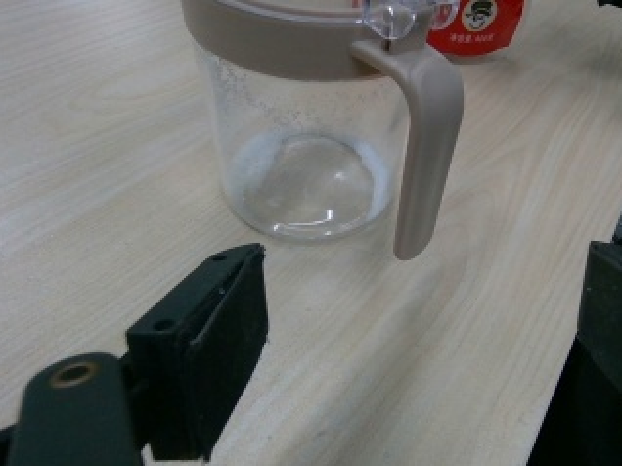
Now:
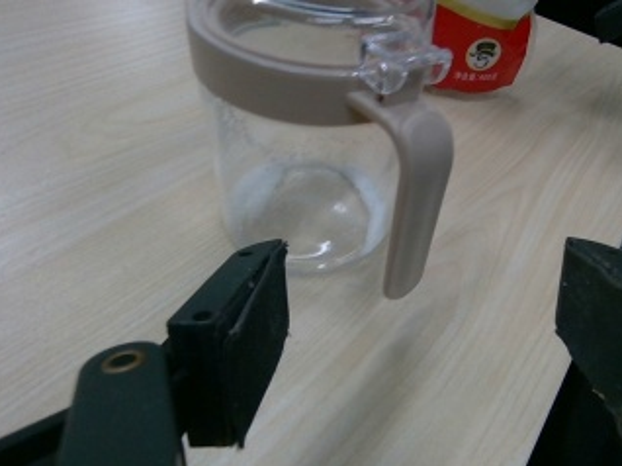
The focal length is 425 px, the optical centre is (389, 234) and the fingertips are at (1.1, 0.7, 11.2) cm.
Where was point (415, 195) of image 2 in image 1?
[427, 144]
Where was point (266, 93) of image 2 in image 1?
[267, 46]
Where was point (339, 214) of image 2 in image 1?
[341, 181]
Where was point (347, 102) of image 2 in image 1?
[352, 53]
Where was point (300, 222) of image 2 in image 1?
[302, 190]
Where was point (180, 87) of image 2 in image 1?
[169, 60]
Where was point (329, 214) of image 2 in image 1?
[331, 181]
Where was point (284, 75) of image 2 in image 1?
[285, 24]
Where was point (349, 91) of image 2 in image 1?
[353, 40]
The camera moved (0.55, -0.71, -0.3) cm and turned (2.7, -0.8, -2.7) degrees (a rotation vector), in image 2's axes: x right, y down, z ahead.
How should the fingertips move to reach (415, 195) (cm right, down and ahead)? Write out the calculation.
Same point in image 1: (427, 144)
Lens distortion: small
With the camera's turn undone = (427, 144) rotated by (-2.7, 0.8, 2.7) degrees = (436, 167)
Shift in y = 167 - 195 = -28 px
Pixels from centre = 167 - 234 = -67 px
Depth = (focal length * move down - pixels from centre * move ahead) / shift = (425 * (-0.71) - (-67) * (-0.3)) / (-28) = (-301.75 - 20.1) / (-28) = -321.85 / (-28) = 11.5 cm
Right of the camera = (x - centre x) * depth / focal length = (415 - 389) * 11.5 / 425 = 0.7 cm
Down from the camera = (y - centre y) * depth / focal length = (195 - 234) * 11.5 / 425 = -1.1 cm
Offset = (right, down, depth) - fingertips = (0.7, -1.1, 11.5) - (1.1, 0.7, 11.2) = (-0.4, -1.8, 0.3) cm
Between the fingers? maybe
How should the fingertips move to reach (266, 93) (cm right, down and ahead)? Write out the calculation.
Same point in image 1: (267, 46)
Lens distortion: small
With the camera's turn undone = (267, 46) rotated by (-2.7, 0.8, 2.7) degrees = (284, 65)
Shift in y = 65 - 93 = -28 px
Pixels from centre = 65 - 234 = -169 px
Depth = (focal length * move down - pixels from centre * move ahead) / shift = (425 * (-0.71) - (-169) * (-0.3)) / (-28) = (-301.75 - 50.7) / (-28) = -352.45 / (-28) = 12.6 cm
Right of the camera = (x - centre x) * depth / focal length = (266 - 389) * 12.6 / 425 = -3.6 cm
Down from the camera = (y - centre y) * depth / focal length = (93 - 234) * 12.6 / 425 = -4.2 cm
Offset = (right, down, depth) - fingertips = (-3.6, -4.2, 12.6) - (1.1, 0.7, 11.2) = (-4.7, -4.9, 1.4) cm
Between the fingers? no
